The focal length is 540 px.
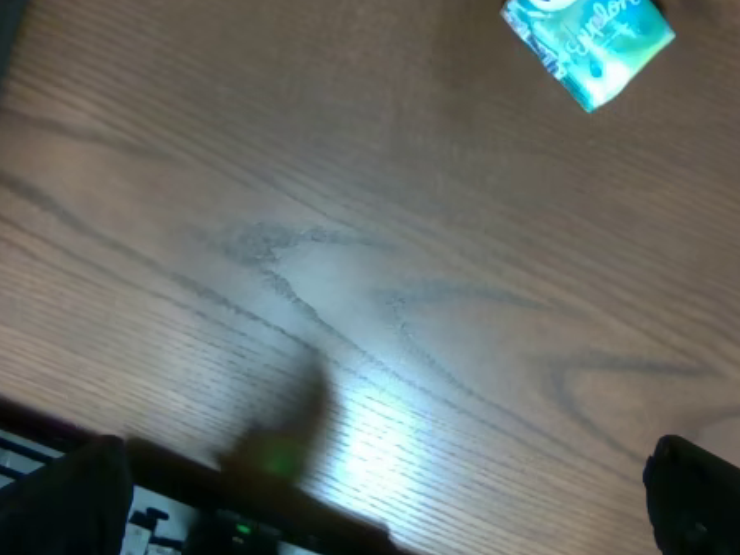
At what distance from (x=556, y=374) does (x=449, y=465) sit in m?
0.095

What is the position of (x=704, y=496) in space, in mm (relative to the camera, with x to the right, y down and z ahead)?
(48, 31, 74)

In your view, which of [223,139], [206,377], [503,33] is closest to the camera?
[503,33]

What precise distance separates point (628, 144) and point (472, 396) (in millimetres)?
183

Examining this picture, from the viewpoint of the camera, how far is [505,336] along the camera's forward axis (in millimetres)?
340

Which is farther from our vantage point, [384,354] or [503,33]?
[384,354]

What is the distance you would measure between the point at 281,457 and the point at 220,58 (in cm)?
26.1

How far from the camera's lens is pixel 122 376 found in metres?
0.367

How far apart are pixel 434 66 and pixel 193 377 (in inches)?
9.91

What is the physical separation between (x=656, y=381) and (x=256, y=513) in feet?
0.942

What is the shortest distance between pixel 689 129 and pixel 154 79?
12.54 inches

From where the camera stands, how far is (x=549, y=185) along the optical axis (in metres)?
0.319

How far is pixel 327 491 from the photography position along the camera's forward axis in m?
0.373

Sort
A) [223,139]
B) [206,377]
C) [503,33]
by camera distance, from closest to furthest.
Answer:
[503,33]
[223,139]
[206,377]

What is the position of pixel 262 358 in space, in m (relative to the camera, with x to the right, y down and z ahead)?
(-0.071, 0.053, 0.356)

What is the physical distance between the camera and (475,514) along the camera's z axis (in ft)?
1.207

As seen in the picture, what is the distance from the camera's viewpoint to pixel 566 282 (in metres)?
0.330

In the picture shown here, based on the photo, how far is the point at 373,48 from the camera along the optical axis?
0.310m

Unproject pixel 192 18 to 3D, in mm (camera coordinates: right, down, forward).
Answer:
(-104, -152, 315)

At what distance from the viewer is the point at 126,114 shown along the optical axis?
32.9cm

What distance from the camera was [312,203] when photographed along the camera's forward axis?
1.088 ft

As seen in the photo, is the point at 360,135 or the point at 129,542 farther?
the point at 129,542

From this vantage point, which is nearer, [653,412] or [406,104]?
[406,104]
